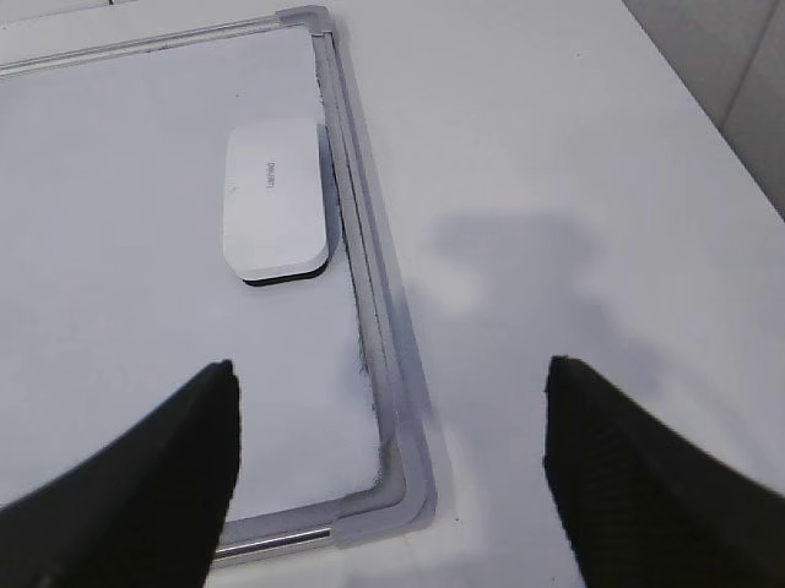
> I need the distance between the fingertips and the eraser @ (276, 202). In millimetres, please. A rough figure will do. Reply in plain English.
274 millimetres away.
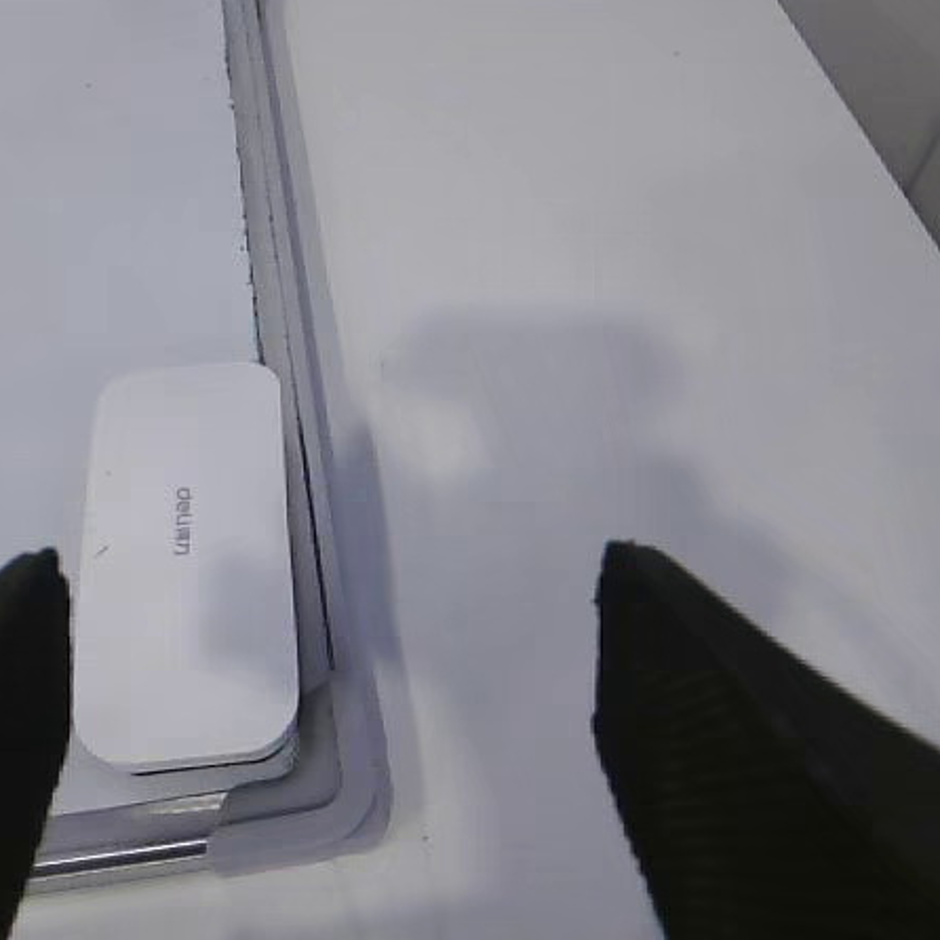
> I need the distance between the fingertips and the white eraser @ (186, 561). In millimetres, please. A rough figure will do. Reply in plain English.
182 millimetres away.
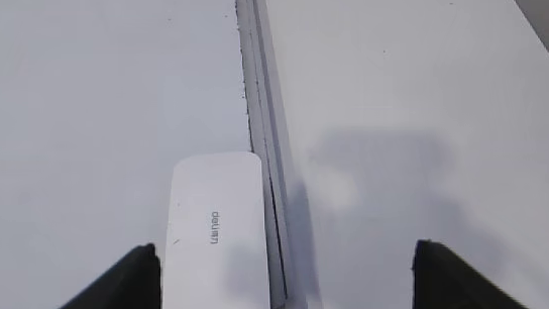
> I need the distance between the fingertips and the white eraser @ (215, 246). In millimetres, please. A rough figure will do. Reply in plain English.
183 millimetres away.
